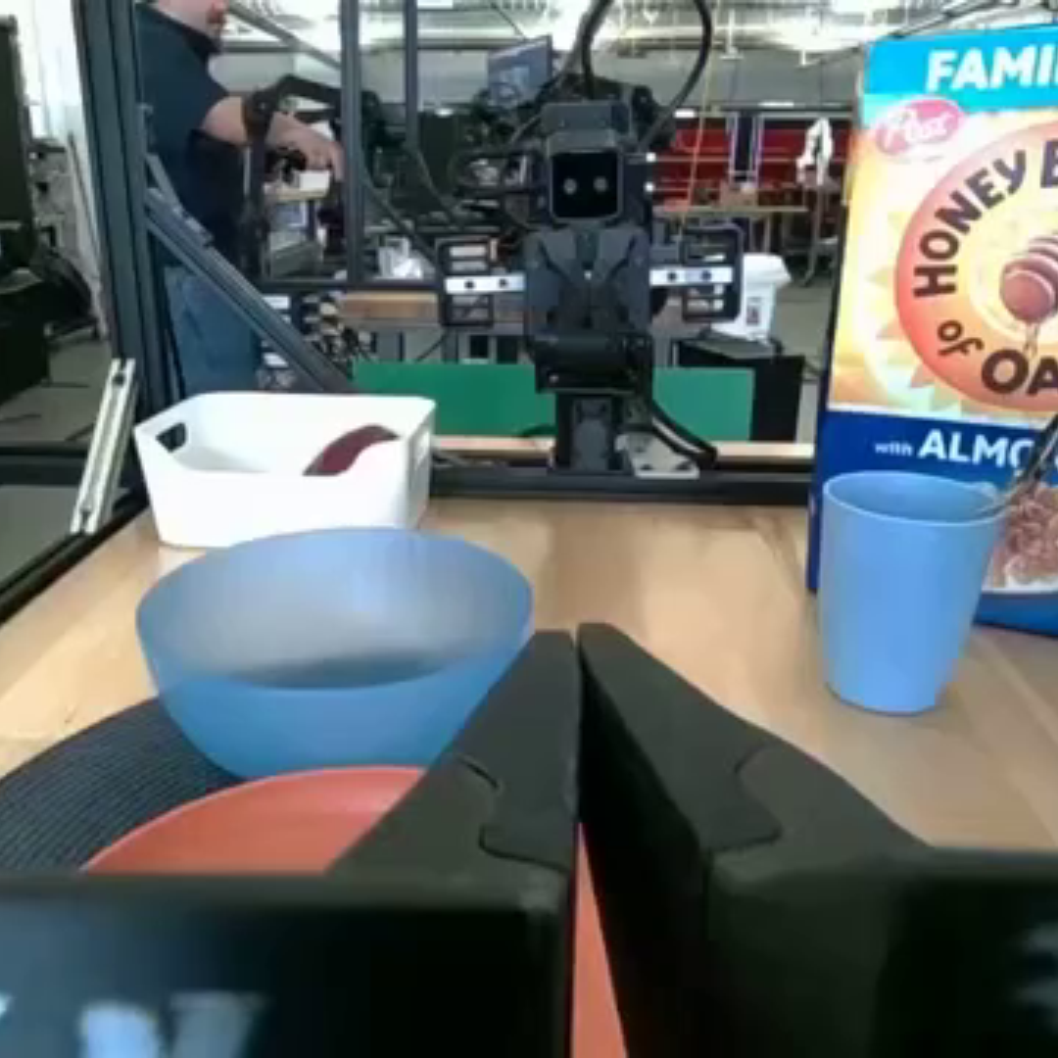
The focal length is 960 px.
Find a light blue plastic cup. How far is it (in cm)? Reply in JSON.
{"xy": [912, 524], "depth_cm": 40.5}
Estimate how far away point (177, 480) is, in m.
0.650
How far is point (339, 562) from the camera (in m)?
0.496
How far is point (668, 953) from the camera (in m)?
0.071
